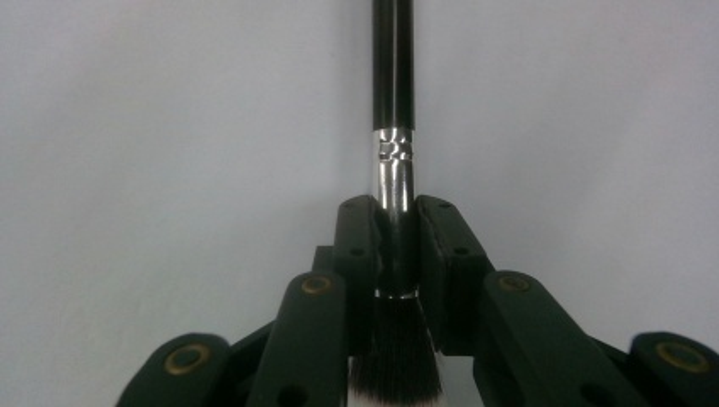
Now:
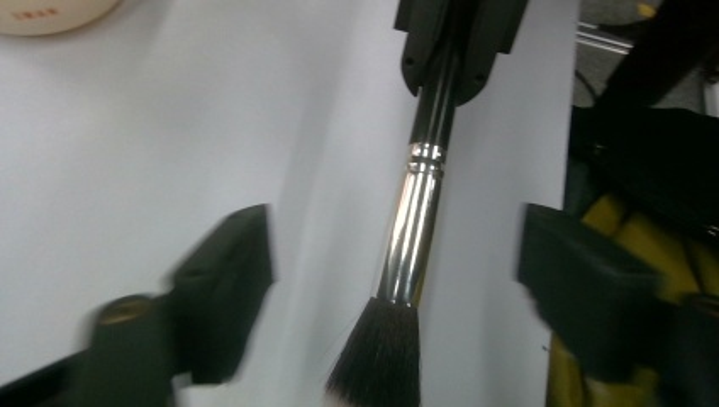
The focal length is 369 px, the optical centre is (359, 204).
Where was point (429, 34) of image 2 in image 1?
moved
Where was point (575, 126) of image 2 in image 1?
out of view
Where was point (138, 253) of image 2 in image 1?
[198, 175]
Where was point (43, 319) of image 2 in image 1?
[52, 229]
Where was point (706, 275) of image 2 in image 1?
out of view
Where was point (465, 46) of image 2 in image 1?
moved
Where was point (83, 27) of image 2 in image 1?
out of view
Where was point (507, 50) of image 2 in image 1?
moved
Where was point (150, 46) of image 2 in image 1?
out of view
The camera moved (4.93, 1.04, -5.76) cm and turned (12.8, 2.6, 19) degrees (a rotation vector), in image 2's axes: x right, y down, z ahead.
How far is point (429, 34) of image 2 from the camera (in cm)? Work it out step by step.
Same point in image 1: it moved, so can't triangulate
Depth by eye ≈ 11.3 cm
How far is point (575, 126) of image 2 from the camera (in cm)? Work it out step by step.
Same point in image 1: out of view, so can't triangulate
Depth by eye ≈ 31.1 cm
